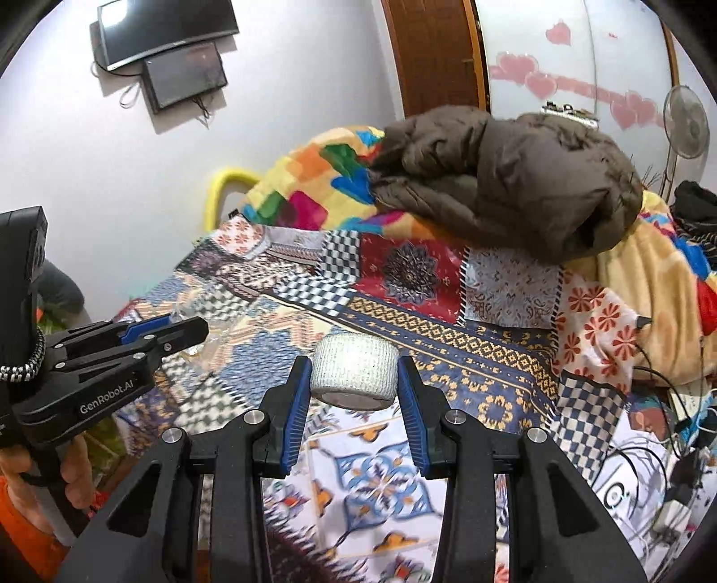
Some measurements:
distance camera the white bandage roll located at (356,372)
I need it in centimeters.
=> about 10.7 cm
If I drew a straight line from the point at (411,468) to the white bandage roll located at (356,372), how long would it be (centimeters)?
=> about 20.1 cm
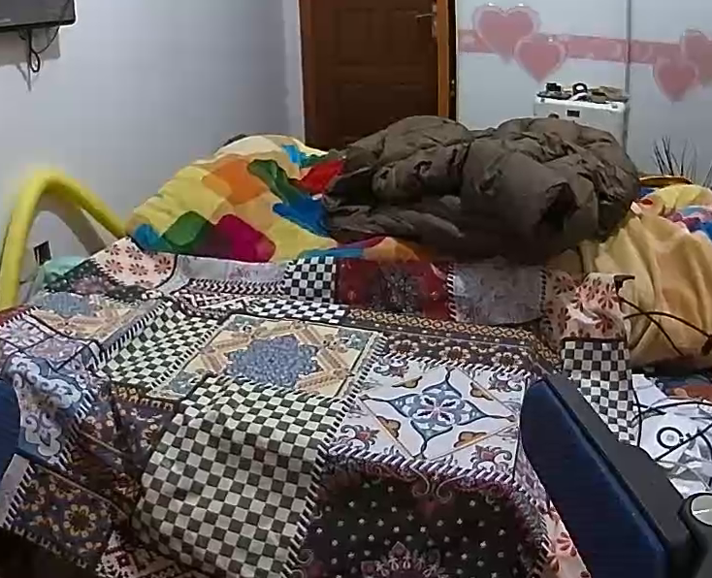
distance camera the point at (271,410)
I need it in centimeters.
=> about 69.8 cm
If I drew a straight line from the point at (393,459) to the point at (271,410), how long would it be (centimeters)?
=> about 16.4 cm
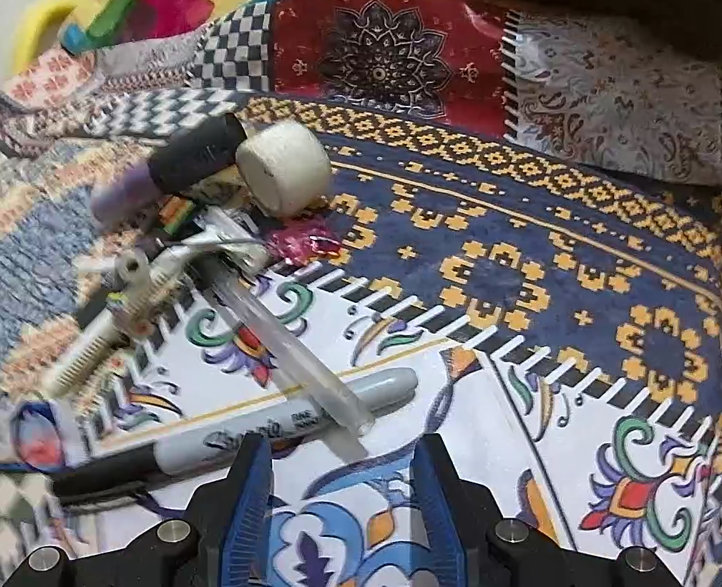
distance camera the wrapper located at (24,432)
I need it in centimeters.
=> about 12.8 cm
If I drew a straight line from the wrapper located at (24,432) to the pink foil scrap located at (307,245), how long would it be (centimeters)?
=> about 13.8 cm
